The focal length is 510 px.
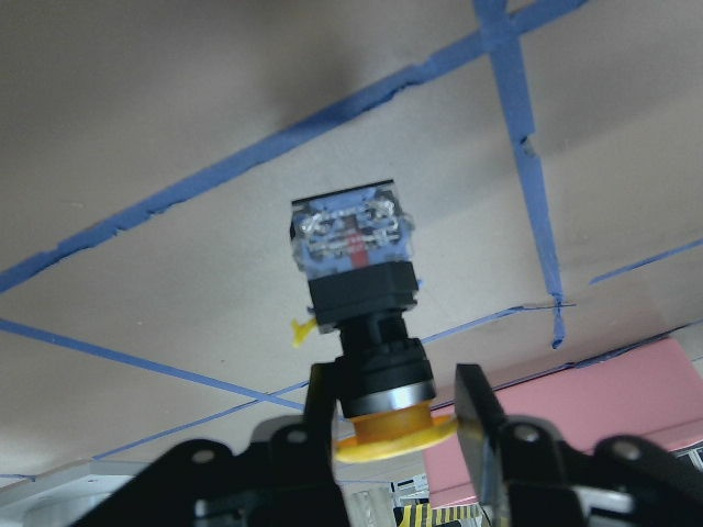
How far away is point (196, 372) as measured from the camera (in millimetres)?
349

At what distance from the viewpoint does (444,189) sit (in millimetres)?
225

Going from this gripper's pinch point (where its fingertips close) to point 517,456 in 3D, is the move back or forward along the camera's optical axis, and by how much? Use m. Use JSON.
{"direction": "back", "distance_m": 0.058}

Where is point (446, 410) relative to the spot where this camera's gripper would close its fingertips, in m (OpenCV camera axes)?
(0.088, 0.133, 0.436)

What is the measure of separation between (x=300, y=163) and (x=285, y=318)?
137 mm

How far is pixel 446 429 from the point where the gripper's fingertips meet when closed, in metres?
0.020

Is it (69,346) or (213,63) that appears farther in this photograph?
(69,346)

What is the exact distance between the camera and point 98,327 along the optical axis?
268mm

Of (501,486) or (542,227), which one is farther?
(542,227)

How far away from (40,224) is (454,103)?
6.21 inches

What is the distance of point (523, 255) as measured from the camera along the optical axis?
0.298m

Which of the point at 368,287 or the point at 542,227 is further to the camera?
the point at 542,227

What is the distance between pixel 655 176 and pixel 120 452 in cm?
48.8

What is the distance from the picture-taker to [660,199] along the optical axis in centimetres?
27.4

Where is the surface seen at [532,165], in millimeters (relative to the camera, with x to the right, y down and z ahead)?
(75, -42, 223)

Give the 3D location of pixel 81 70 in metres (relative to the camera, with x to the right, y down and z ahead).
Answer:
(-0.076, -0.053, 0.141)

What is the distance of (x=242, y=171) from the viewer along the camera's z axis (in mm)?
189

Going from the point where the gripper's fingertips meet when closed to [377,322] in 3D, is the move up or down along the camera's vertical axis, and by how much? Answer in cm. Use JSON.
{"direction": "up", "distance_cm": 2.1}

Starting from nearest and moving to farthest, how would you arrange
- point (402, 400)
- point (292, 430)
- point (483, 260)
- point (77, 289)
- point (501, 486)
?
1. point (501, 486)
2. point (292, 430)
3. point (402, 400)
4. point (77, 289)
5. point (483, 260)

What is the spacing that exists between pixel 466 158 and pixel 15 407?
1.071 ft

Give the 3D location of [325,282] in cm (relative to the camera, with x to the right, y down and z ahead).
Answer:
(-1.0, 0.6, 15.0)

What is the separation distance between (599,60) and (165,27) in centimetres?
14.1

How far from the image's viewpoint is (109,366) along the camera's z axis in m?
0.309

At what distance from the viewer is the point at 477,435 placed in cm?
12.0

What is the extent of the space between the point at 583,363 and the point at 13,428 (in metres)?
0.530

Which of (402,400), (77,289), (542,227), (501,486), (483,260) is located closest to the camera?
(501,486)

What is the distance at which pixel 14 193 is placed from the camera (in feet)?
0.571
